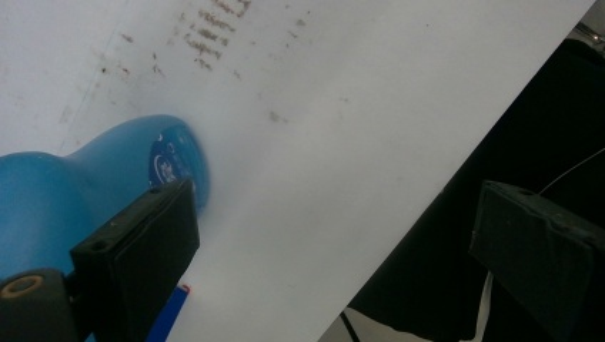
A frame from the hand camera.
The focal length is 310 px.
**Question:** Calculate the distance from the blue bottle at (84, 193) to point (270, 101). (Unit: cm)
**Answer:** The distance separating the blue bottle at (84, 193) and point (270, 101) is roughly 16 cm.

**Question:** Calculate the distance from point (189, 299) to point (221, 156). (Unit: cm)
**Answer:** The distance separating point (189, 299) and point (221, 156) is roughly 15 cm.

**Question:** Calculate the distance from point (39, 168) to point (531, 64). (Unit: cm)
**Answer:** The distance separating point (39, 168) and point (531, 64) is roughly 33 cm.

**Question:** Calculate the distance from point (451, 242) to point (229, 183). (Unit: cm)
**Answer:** The distance separating point (451, 242) and point (229, 183) is roughly 30 cm.

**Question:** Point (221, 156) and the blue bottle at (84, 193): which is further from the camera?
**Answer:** As for point (221, 156) and the blue bottle at (84, 193), the farther away is point (221, 156).

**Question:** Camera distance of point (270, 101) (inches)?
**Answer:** Measured from the camera, point (270, 101) is 10 in away.

